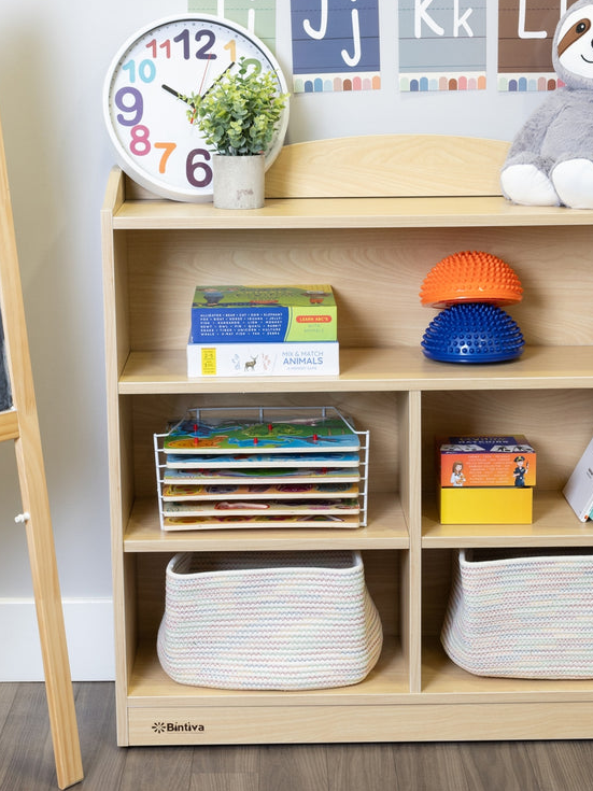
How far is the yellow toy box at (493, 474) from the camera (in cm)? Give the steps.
Endpoints: (440, 479), (535, 479)
Physical size: about 16.8 cm
Apparent size = 535 - 440 = 95 px
Focal length: about 1200 px
Distance = focal length * physical size / apparent size = 1200 * 16.8 / 95 = 212.2 cm
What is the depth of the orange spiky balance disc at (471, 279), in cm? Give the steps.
Endpoints: (419, 291), (522, 285)
Physical size: about 17.8 cm
Apparent size = sqrt((522 - 419)^2 + (291 - 285)^2) = 103 px
Distance = focal length * physical size / apparent size = 1200 * 17.8 / 103 = 207.4 cm
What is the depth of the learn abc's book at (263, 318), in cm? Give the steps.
Endpoints: (191, 315), (336, 313)
Physical size: about 24.4 cm
Apparent size = sqrt((336 - 191)^2 + (315 - 313)^2) = 145 px
Distance = focal length * physical size / apparent size = 1200 * 24.4 / 145 = 201.9 cm
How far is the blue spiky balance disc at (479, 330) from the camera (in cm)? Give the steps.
Endpoints: (421, 340), (524, 339)
Physical size: about 17.7 cm
Apparent size = sqrt((524 - 421)^2 + (340 - 339)^2) = 103 px
Distance = focal length * physical size / apparent size = 1200 * 17.7 / 103 = 206.2 cm
